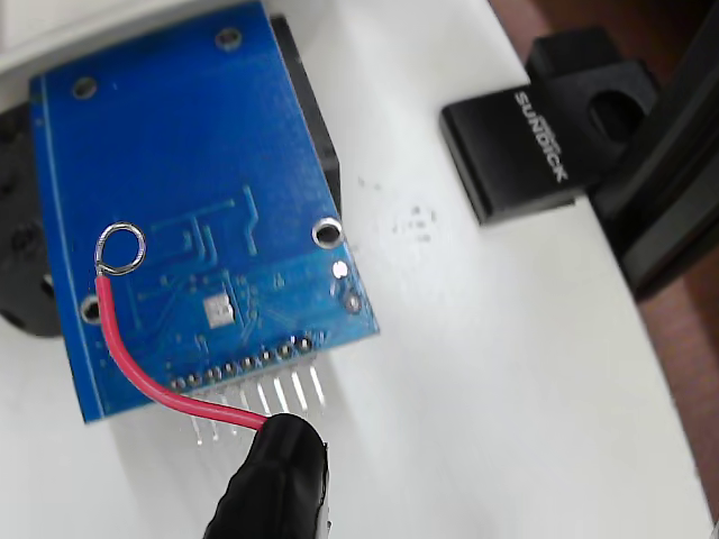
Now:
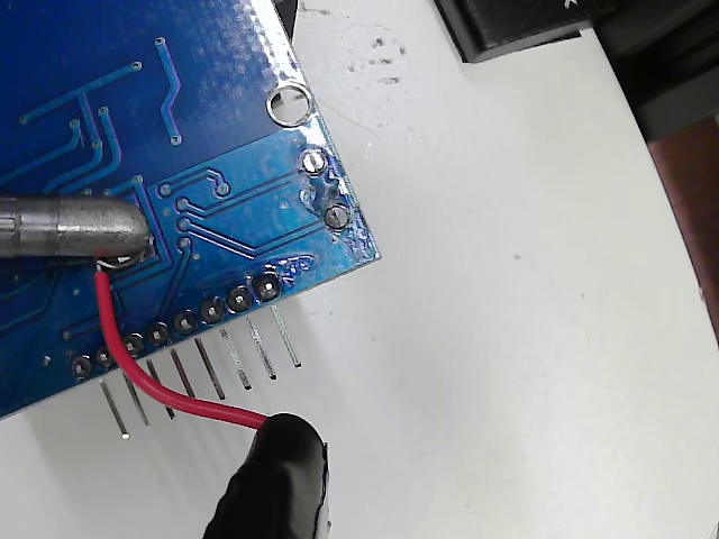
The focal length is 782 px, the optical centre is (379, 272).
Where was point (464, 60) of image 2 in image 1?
[480, 223]
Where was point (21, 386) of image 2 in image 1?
[135, 395]
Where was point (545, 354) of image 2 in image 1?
[535, 449]
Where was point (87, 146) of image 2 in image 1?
[194, 249]
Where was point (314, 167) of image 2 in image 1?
[339, 274]
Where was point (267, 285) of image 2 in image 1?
[304, 344]
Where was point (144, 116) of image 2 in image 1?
[233, 234]
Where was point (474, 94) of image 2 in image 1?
[487, 250]
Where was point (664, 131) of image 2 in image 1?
[637, 275]
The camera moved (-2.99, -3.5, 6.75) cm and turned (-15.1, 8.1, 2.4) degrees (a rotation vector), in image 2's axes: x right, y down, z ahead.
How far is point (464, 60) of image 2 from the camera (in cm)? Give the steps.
Match in image 1: (480, 223)
Lens distortion: too large to triangulate
Estimated depth ≈ 21.9 cm
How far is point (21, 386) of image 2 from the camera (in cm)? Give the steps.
Match in image 1: (135, 395)
Lens distortion: too large to triangulate
Estimated depth ≈ 12.2 cm
